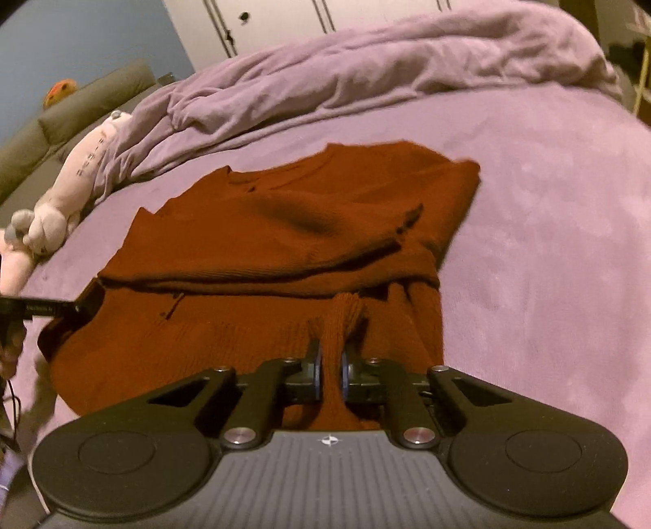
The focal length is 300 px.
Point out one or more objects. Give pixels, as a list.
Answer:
- plush toy [61,203]

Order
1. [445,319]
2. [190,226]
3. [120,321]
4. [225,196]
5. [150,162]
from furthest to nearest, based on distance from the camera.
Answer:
[150,162] > [225,196] > [190,226] > [120,321] > [445,319]

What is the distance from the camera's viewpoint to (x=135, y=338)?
0.211m

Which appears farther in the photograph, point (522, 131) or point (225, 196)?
point (225, 196)

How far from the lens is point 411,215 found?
209 mm

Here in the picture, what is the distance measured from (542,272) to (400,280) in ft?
0.326

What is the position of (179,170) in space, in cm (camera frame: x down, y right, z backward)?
(-24.7, -35.4, -62.1)

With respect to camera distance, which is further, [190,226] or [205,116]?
[205,116]

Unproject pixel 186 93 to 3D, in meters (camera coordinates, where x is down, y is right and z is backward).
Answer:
(-0.557, -0.440, -0.731)

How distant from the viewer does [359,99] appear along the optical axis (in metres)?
0.496

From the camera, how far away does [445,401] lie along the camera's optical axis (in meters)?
0.073

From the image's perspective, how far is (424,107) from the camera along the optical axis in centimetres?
42.1

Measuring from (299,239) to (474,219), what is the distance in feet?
0.476

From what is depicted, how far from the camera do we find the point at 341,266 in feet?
0.704

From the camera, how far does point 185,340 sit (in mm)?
188

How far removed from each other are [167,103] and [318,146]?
2.054ft

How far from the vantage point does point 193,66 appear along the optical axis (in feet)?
6.626

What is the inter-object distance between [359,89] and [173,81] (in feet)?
7.271
